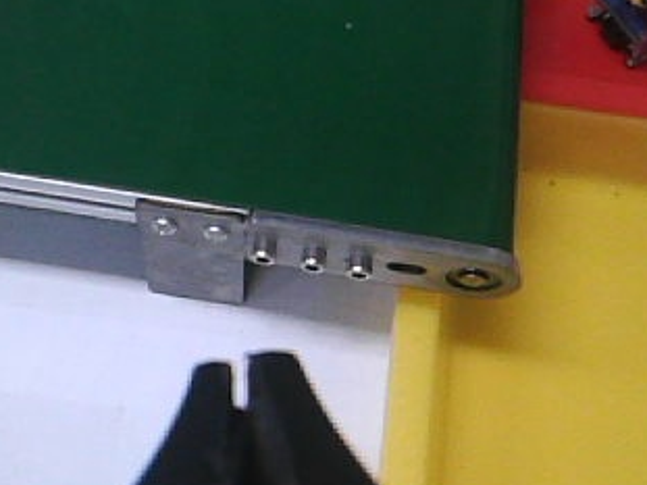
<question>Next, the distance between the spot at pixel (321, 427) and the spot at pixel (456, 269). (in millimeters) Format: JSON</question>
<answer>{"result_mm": 214}</answer>
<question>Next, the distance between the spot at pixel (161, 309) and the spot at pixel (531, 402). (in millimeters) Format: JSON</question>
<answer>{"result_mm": 129}</answer>
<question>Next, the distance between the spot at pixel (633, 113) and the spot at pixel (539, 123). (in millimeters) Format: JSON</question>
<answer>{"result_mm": 31}</answer>
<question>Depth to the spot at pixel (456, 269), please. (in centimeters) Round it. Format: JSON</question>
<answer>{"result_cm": 31}</answer>
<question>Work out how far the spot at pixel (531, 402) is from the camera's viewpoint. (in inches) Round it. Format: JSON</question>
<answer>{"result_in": 14}</answer>
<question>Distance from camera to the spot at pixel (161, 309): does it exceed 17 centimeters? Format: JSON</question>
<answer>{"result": true}</answer>
